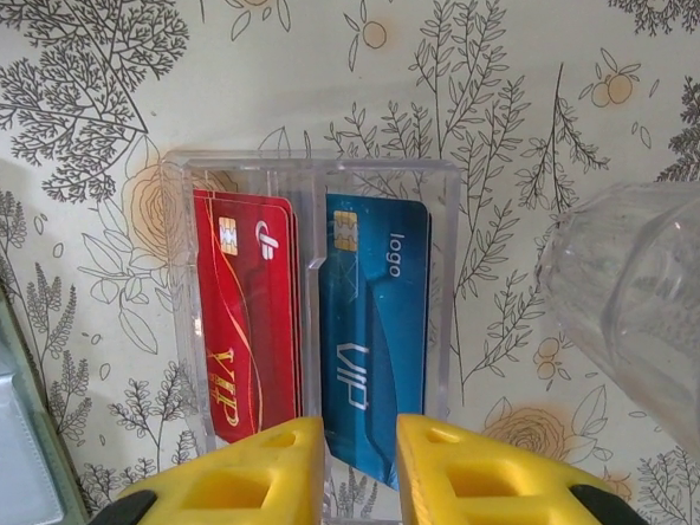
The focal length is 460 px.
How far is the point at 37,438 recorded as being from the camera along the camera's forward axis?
6.71 inches

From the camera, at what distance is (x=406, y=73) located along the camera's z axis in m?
0.160

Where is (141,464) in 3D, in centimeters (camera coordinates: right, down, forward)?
(-8.3, 8.1, 18.5)

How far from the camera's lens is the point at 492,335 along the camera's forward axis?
188 millimetres

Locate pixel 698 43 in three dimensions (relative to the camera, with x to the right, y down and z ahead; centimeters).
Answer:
(13.0, -8.2, 16.8)

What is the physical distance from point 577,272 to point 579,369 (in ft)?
0.212

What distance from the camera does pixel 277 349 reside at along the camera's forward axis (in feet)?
0.433

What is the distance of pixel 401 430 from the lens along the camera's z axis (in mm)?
82

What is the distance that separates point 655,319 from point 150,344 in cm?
16.3

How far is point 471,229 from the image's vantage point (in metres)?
0.176

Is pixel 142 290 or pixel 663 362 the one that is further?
pixel 142 290

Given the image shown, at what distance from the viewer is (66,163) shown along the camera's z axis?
155 millimetres

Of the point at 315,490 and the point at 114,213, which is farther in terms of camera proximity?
the point at 114,213

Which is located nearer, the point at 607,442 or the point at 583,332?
the point at 583,332

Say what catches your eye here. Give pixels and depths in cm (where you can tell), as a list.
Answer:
- clear cup [648,319]
- blue card [376,331]: 12.8 cm
- clear tray [447,213]

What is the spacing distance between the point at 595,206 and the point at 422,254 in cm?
8.5

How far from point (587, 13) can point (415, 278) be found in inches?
4.85

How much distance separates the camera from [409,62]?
159 mm
